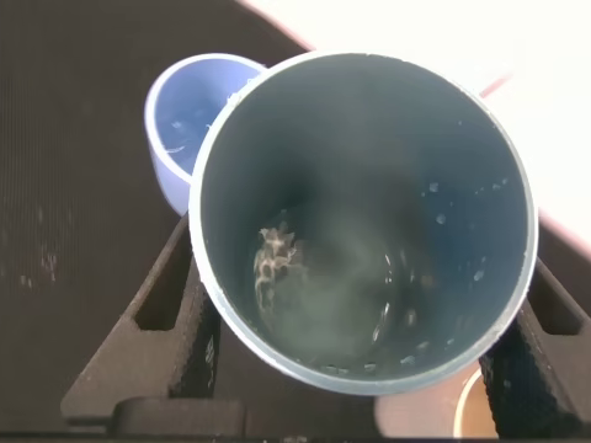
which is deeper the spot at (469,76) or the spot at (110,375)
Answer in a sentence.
That would be the spot at (469,76).

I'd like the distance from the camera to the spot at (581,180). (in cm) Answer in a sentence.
I'd say 37.4 centimetres.

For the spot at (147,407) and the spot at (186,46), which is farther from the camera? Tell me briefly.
Looks like the spot at (186,46).

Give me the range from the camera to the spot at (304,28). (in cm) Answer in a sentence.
It's about 36.6 centimetres away.

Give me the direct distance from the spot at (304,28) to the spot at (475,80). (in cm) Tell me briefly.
Around 16.0 centimetres.

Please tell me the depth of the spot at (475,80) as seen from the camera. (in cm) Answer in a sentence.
Its depth is about 34.4 centimetres.

